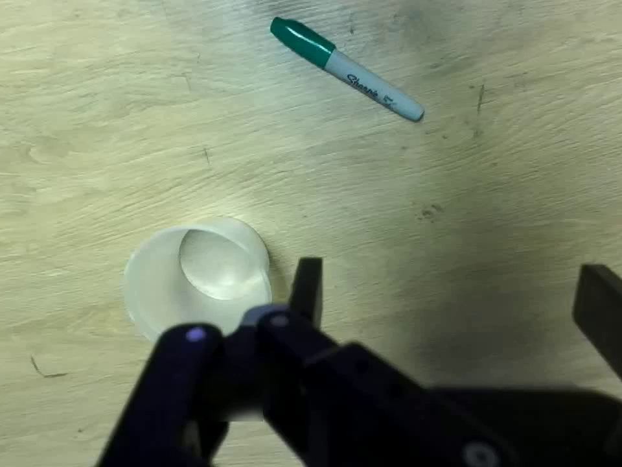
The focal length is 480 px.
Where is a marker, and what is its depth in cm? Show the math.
Pixel: (299, 37)
Edges: (273, 21), (421, 117)
Span in the image = √((421 - 273)² + (117 - 21)²) = 176 px
Actual span ≈ 13.9 cm
Distance from the camera = focal length · actual span / span in the image = 480 · 13.9 / 176 = 37.9 cm
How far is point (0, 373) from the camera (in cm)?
49.2
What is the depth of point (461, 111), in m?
0.400
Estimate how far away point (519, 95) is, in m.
0.395
